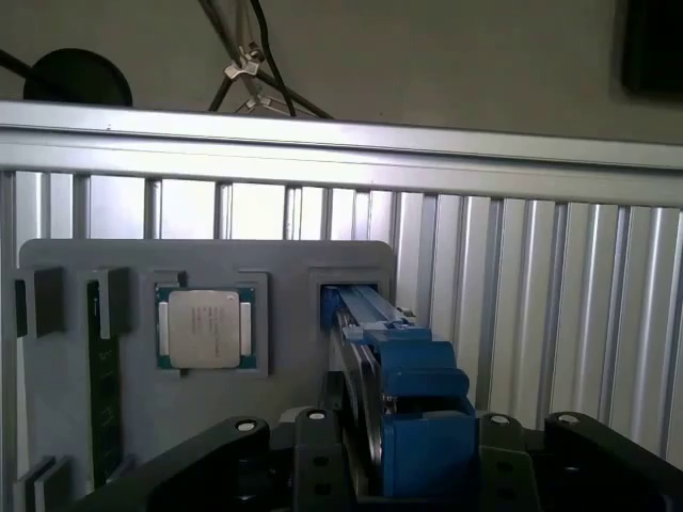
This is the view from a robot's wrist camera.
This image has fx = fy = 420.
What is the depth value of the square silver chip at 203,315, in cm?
About 22.2 cm.

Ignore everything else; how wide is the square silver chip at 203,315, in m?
About 0.037 m.

